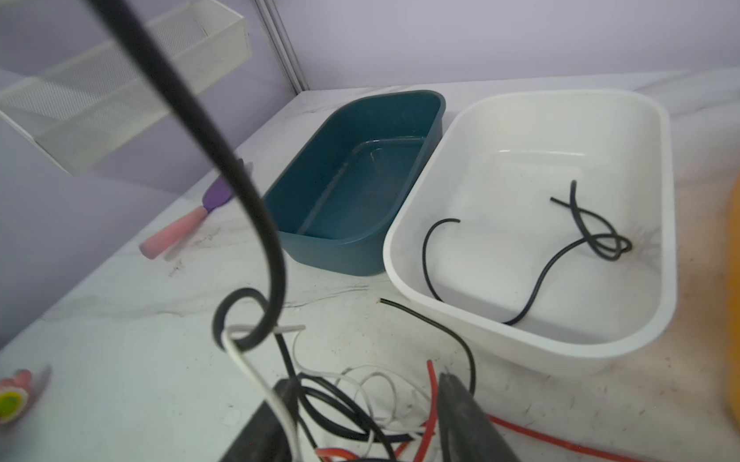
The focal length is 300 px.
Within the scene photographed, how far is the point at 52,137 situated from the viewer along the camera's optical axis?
329 mm

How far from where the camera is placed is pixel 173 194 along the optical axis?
1.907ft

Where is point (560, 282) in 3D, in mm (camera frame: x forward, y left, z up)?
(233, -146, -36)

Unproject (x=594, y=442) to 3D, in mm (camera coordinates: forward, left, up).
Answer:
(174, -126, -111)

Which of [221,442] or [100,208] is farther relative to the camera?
[100,208]

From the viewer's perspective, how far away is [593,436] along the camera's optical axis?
175 millimetres

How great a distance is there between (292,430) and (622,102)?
0.336 metres

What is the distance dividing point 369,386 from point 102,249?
55.7 centimetres

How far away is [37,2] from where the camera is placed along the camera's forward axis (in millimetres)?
382

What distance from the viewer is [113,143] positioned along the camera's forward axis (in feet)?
1.287

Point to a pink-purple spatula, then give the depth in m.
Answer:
(184,224), 0.435 m

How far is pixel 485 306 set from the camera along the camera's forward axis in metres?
0.238

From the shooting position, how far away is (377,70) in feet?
2.000

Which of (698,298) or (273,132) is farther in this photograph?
(273,132)

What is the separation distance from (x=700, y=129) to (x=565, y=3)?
0.219 m

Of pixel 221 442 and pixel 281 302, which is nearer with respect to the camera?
pixel 281 302

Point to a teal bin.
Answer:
[431, 102]

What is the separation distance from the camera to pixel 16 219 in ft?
1.409

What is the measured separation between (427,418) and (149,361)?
34.6 centimetres
